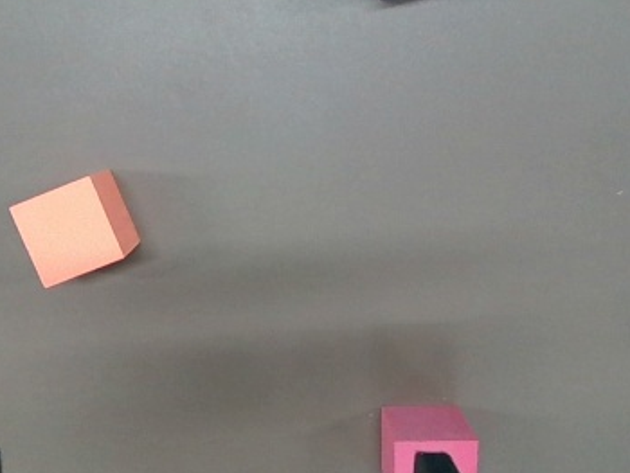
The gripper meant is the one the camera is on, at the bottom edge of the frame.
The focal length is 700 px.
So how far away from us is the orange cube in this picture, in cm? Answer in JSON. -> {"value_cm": 47}
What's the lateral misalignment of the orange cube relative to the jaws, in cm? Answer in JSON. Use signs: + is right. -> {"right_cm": -11}
